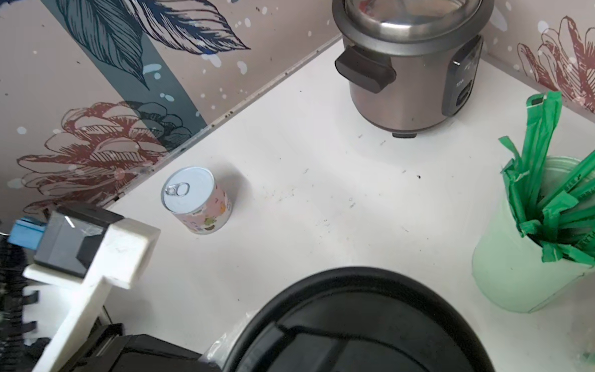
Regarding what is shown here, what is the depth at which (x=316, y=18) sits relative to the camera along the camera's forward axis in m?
0.73

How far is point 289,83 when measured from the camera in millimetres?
664

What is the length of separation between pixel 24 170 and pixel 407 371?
0.66m

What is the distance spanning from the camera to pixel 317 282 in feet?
0.32

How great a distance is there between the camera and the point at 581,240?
0.844 feet

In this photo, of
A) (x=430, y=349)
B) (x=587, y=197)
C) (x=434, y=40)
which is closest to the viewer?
(x=430, y=349)

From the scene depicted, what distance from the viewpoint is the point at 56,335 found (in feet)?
0.63

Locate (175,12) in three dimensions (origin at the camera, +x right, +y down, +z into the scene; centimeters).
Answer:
(-17.9, -24.5, 58.2)

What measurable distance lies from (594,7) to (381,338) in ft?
1.96

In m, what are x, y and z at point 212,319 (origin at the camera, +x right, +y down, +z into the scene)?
(-0.108, 0.165, 0.463)

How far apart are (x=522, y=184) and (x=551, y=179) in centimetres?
5.6

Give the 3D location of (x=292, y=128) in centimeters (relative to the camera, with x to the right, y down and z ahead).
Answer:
(-0.3, -9.0, 60.3)

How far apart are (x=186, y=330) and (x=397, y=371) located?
0.43 m

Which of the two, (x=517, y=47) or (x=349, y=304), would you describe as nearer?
(x=349, y=304)

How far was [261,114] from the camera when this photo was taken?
0.64 m

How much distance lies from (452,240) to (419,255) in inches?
2.00

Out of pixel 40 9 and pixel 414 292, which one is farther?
pixel 40 9

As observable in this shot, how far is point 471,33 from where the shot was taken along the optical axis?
15.02 inches

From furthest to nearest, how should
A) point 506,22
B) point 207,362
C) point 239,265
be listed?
point 506,22
point 239,265
point 207,362

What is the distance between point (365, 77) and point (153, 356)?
1.148ft

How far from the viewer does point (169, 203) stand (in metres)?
0.50

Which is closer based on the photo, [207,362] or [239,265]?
[207,362]

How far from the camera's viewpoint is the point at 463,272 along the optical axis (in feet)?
1.33
